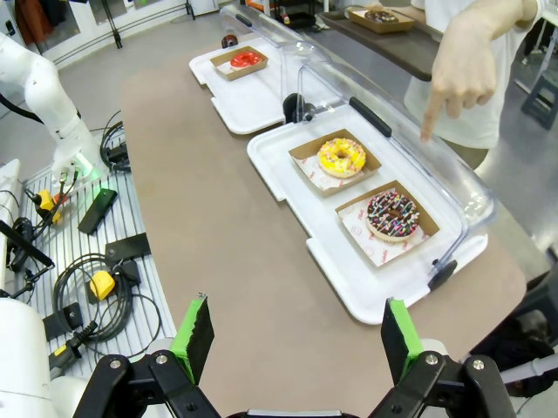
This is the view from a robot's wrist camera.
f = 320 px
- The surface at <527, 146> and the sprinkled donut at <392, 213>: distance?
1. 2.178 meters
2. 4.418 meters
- 1. 2.178 meters
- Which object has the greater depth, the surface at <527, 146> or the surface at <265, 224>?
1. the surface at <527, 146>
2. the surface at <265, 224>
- 1. the surface at <527, 146>
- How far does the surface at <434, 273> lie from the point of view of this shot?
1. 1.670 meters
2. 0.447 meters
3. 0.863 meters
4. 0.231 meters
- 2. 0.447 meters
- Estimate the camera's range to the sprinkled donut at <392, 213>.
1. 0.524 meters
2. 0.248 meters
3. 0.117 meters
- 1. 0.524 meters
